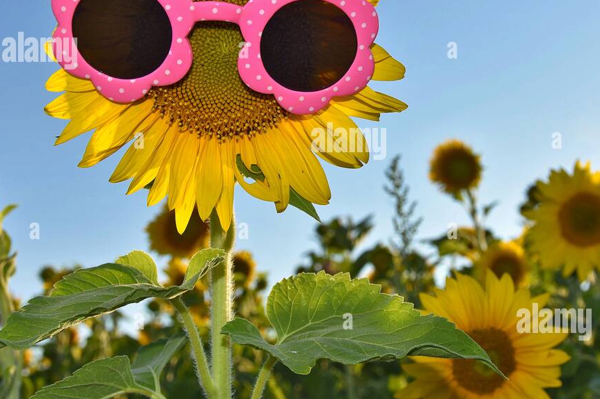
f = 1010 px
the green leaf at pixel (351, 325) depth estimate: 44.0 centimeters.
distance camera to the pink sunglasses at pixel (162, 19): 45.1 centimeters.
max dimension of the pink sunglasses at pixel (162, 19): 13.9 centimeters.
line length the round dark lens at pixel (122, 31) to the pink sunglasses at pixel (162, 19): 1.9 centimeters.
